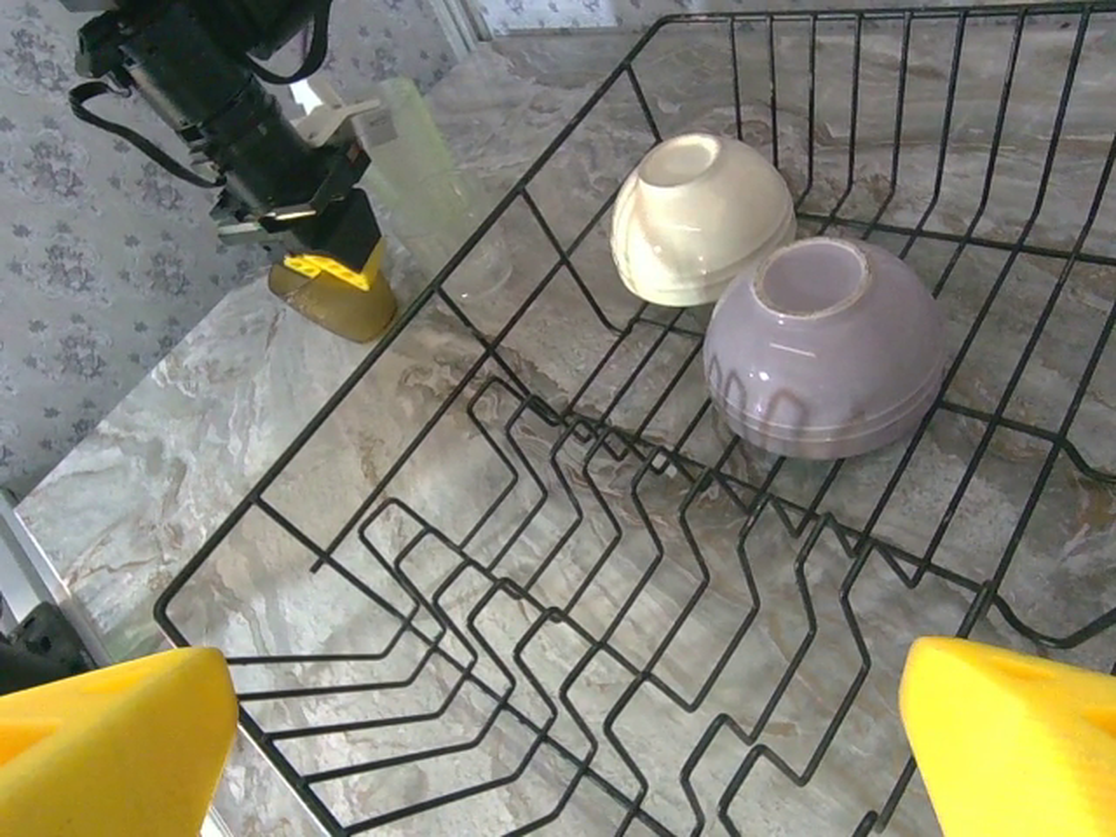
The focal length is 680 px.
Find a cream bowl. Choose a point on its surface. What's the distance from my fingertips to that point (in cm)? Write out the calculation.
Where the fingertips would meet: pixel (568, 677), depth ≈ 9.3 cm
Cream bowl: pixel (698, 218), depth ≈ 37.7 cm
Forward = object depth − fingertip depth = 37.7 − 9.3 = 28.4 cm
Right of the fingertips ≈ 7.5 cm
Down from the fingertips ≈ -14.7 cm
Total distance = √(forward² + right² + down²) = √(28.4² + 7.5² + (-14.7)²) = 32.8 cm
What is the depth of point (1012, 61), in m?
0.340
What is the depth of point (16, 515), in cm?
60.6
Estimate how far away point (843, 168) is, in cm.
46.8
